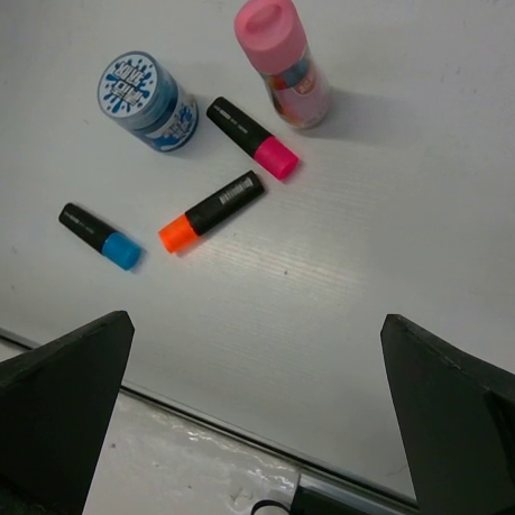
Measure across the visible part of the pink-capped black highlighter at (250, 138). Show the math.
Physical size ~ 2.5 cm
Endpoints: (242, 148), (261, 127)
Size in pixels = sqrt((261 - 242)**2 + (148 - 127)**2) = 28 px
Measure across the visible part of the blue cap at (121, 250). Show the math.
Physical size ~ 3.7 cm
Endpoints: (105, 240), (137, 261)
Size in pixels = sqrt((137 - 105)**2 + (261 - 240)**2) = 38 px
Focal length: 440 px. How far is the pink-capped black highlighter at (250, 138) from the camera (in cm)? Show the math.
Distance = focal length * physical size / size in pixels = 440 * 2.5 / 28 = 39.3 cm
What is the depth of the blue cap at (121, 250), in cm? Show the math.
Distance = focal length * physical size / size in pixels = 440 * 3.7 / 38 = 42.8 cm
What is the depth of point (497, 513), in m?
0.074
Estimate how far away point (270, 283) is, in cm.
37.9
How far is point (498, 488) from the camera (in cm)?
7.2
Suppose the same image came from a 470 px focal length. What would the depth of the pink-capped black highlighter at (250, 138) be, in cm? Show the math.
Distance = focal length * physical size / size in pixels = 470 * 2.5 / 28 = 42.0 cm
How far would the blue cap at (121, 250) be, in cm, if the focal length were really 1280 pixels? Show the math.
Distance = focal length * physical size / size in pixels = 1280 * 3.7 / 38 = 124.6 cm
